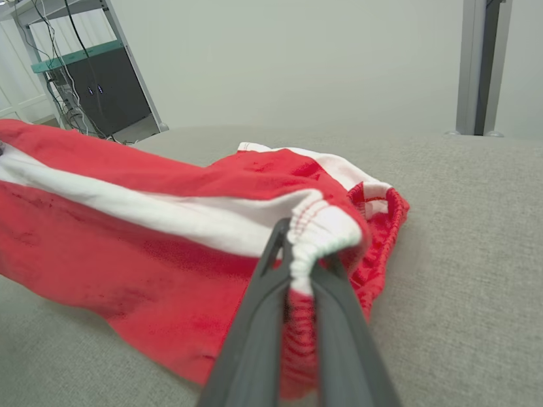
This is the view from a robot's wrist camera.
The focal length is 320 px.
Operator: How much extra depth does the spot at pixel x=276, y=17 have over the spot at pixel x=535, y=255 in centimetres? No need to be exact. Answer in a sentence.
Robot: How much farther the spot at pixel x=276, y=17 is than the spot at pixel x=535, y=255 from the camera: 54 centimeters.
Operator: Estimate depth: the spot at pixel x=95, y=217. (Unit: centimetres) No need to be exact. Answer in a sentence.
Robot: The distance between the lens and the spot at pixel x=95, y=217 is 19 centimeters.
Operator: camera-to-spot at pixel x=513, y=72 minus camera-to-spot at pixel x=83, y=372 in centimetres? No need to be exact. Answer in a sentence.
Robot: From the camera, the spot at pixel x=513, y=72 is more distant than the spot at pixel x=83, y=372 by 30 centimeters.
Operator: Depth check: which is nearer the camera, the spot at pixel x=210, y=5 or the spot at pixel x=223, y=99? Answer in a sentence.
Robot: Between the spot at pixel x=210, y=5 and the spot at pixel x=223, y=99, the one closer to the camera is the spot at pixel x=210, y=5.
Operator: What is the direct line distance between the spot at pixel x=513, y=72 and the spot at pixel x=535, y=255 in centimetres? No need to be exact. Answer in a sentence.
Robot: The distance separating the spot at pixel x=513, y=72 and the spot at pixel x=535, y=255 is roughly 50 centimeters.
